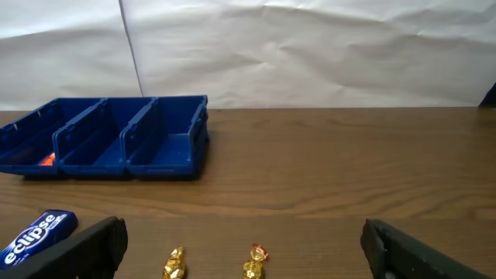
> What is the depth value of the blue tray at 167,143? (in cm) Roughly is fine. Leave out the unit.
47
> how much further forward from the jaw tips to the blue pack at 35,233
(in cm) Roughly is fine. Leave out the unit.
12
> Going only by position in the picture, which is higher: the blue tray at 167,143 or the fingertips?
the blue tray at 167,143
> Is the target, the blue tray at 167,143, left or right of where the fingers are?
left
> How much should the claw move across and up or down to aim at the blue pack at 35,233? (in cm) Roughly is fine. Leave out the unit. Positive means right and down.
(-23, +14)
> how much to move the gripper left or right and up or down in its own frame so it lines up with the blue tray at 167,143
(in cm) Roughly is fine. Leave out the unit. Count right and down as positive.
(-16, +15)
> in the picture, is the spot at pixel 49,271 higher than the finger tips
no
